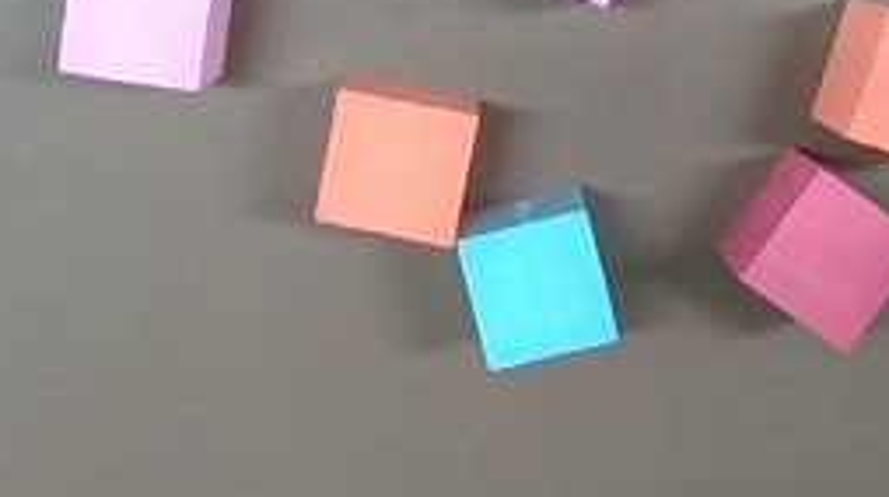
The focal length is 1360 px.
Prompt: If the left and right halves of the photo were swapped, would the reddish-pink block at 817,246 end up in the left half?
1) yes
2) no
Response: 1) yes

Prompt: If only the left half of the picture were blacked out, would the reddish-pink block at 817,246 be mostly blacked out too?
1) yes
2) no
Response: 2) no

